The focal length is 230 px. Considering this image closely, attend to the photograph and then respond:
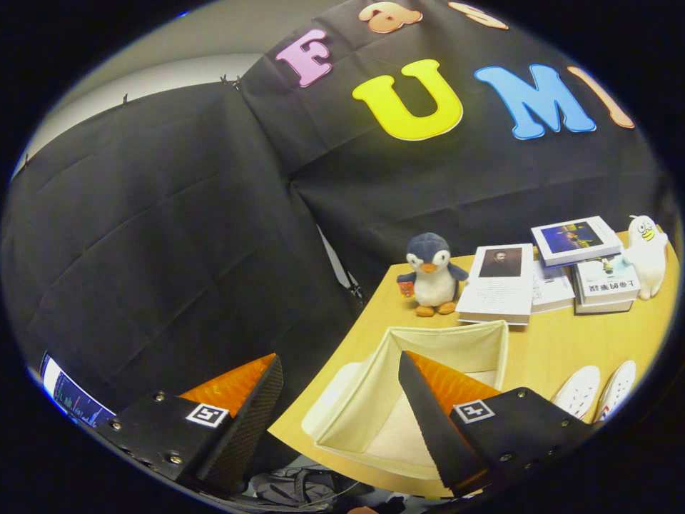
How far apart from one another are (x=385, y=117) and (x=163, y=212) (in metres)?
0.826

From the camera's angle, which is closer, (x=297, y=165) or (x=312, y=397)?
(x=312, y=397)

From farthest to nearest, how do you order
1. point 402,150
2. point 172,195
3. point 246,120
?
point 246,120
point 402,150
point 172,195

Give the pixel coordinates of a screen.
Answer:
[69, 396]

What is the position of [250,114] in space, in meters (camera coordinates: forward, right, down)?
(0.848, -0.428, -0.779)

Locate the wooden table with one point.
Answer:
(561,350)

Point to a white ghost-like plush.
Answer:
(648, 253)

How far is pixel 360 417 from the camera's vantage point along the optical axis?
0.278m

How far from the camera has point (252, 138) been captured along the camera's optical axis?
0.859 m

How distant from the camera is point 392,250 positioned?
99.7 centimetres

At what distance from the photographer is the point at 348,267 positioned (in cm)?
121.3

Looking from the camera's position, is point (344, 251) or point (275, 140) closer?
point (275, 140)

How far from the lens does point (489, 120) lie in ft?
1.610

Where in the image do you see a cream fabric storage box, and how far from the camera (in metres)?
(447, 343), 0.324 metres

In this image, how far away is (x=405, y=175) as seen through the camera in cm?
78.3

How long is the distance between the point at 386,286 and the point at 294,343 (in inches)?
18.78

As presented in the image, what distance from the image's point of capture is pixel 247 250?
0.829m

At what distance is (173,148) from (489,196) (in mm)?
1126

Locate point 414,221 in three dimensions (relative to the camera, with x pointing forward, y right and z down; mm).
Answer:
(876, 279, -160)

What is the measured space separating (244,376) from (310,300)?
3.087 ft

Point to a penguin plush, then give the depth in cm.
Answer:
[433,275], 54.0 cm

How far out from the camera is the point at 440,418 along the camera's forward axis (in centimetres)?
6.4
